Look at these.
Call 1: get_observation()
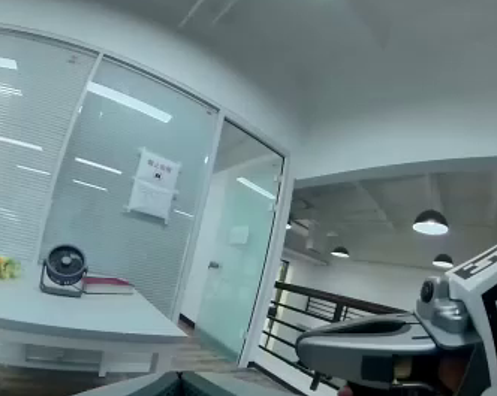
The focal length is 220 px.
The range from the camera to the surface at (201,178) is 2.0 m.
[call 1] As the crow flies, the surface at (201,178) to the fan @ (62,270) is 1.5 m.
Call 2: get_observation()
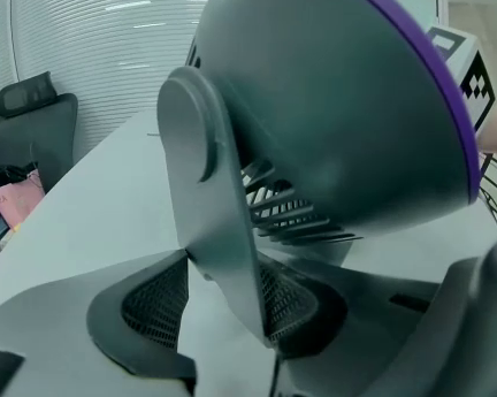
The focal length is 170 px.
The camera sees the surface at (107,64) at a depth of 0.5 m.
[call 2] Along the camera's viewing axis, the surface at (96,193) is 0.2 m out.
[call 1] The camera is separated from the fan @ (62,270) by 0.6 m.
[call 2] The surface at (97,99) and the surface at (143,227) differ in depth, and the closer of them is the surface at (143,227).
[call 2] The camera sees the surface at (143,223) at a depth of 0.2 m.
